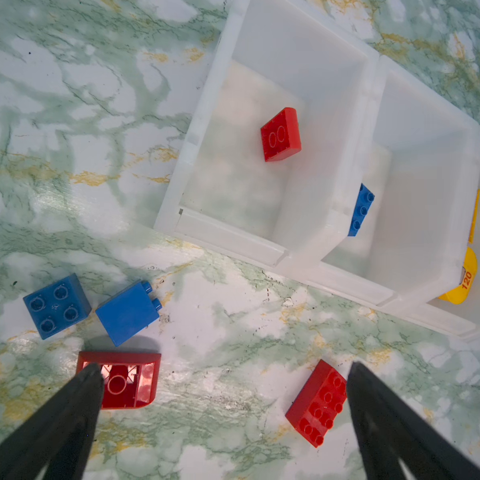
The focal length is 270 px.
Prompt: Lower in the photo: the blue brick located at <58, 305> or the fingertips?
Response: the fingertips

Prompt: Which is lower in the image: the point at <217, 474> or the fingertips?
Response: the point at <217, 474>

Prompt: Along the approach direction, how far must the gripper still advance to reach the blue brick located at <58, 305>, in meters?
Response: 0.089

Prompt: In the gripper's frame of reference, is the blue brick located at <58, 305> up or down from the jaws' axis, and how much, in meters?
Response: down: 0.049

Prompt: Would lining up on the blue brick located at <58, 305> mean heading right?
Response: no

